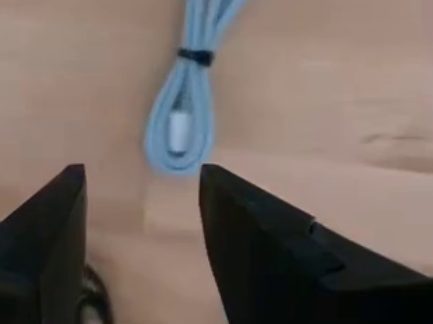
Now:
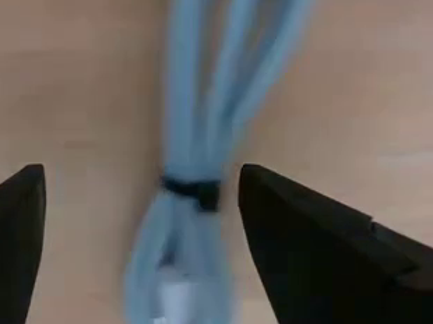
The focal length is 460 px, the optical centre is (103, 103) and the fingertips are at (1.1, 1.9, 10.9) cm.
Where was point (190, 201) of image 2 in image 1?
[194, 63]
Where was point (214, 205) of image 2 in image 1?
[208, 64]
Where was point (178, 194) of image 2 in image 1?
[187, 59]
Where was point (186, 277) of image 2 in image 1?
[186, 108]
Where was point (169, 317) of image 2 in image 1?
[174, 138]
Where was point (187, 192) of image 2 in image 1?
[193, 57]
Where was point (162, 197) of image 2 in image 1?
[178, 62]
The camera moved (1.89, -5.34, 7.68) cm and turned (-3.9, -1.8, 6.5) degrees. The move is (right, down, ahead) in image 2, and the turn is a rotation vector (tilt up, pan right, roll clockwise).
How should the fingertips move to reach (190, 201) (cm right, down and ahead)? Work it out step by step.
Same point in image 1: (194, 63)
Lens distortion: small
Without the rotation = (194, 63) rotated by (3.9, 1.8, -6.5) degrees = (203, 20)
Parallax in y = 20 − 201 = -181 px
Pixels from centre = 20 − 103 = -83 px
Depth = (focal length × move down − pixels from centre × move ahead) ÷ parallax = (460 × (-5.34) − (-83) × 7.68) ÷ (-181) = (-2456.4 − (-637.44)) ÷ (-181) = -1818.96 ÷ (-181) = 10.0 cm
Right of the camera = (x − centre x) × depth ÷ focal length = (190 − 103) × 10.0 ÷ 460 = 1.9 cm
Down from the camera = (y − centre y) × depth ÷ focal length = (201 − 103) × 10.0 ÷ 460 = 2.1 cm
Offset = (right, down, depth) − fingertips = (1.9, 2.1, 10.0) − (1.1, 1.9, 10.9) = (0.8, 0.2, -0.9) cm
Between the fingers? yes
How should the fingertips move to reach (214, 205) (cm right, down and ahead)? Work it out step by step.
Same point in image 1: (208, 64)
Lens distortion: small
Without the rotation = (208, 64) rotated by (3.9, 1.8, -6.5) degrees = (217, 19)
Parallax in y = 19 − 205 = -186 px
Pixels from centre = 19 − 103 = -84 px
Depth = (focal length × move down − pixels from centre × move ahead) ÷ parallax = (460 × (-5.34) − (-84) × 7.68) ÷ (-186) = (-2456.4 − (-645.12)) ÷ (-186) = -1811.28 ÷ (-186) = 9.7 cm
Right of the camera = (x − centre x) × depth ÷ focal length = (214 − 103) × 9.7 ÷ 460 = 2.3 cm
Down from the camera = (y − centre y) × depth ÷ focal length = (205 − 103) × 9.7 ÷ 460 = 2.2 cm
Offset = (right, down, depth) − fingertips = (2.3, 2.2, 9.7) − (1.1, 1.9, 10.9) = (1.2, 0.3, -1.2) cm
Between the fingers? yes
